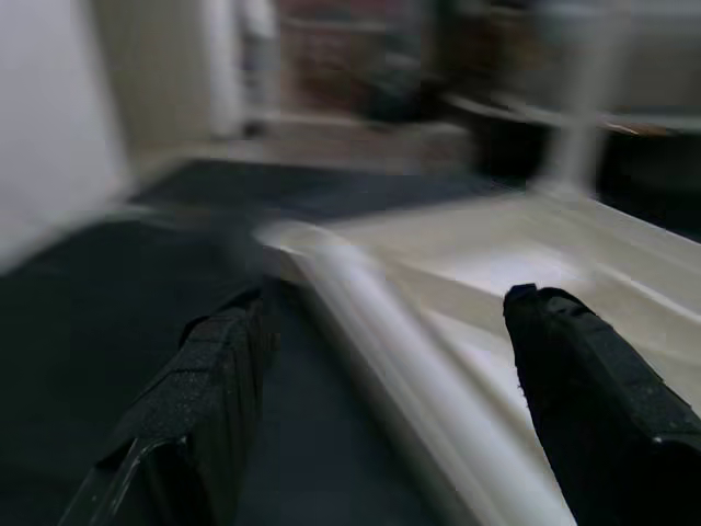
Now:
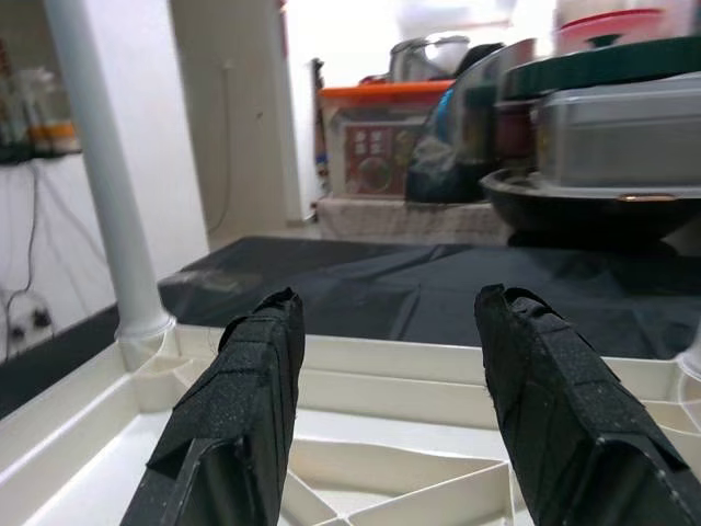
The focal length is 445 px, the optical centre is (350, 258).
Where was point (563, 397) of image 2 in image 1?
on the gripper
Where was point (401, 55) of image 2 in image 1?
out of view
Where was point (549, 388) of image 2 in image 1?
on the gripper
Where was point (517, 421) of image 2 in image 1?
on the gripper
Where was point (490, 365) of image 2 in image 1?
on the gripper
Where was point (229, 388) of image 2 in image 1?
on the gripper
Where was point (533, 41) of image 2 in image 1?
out of view
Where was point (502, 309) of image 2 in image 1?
on the gripper
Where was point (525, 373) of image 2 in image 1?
on the gripper
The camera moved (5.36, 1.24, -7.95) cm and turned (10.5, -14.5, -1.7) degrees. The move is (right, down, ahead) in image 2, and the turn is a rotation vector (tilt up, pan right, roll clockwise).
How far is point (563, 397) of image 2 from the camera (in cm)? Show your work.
Match in image 1: it moves with the camera, so can't triangulate
Depth ≈ 6.5 cm
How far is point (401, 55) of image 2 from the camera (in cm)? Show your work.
Match in image 1: out of view, so can't triangulate
Depth ≈ 161.2 cm
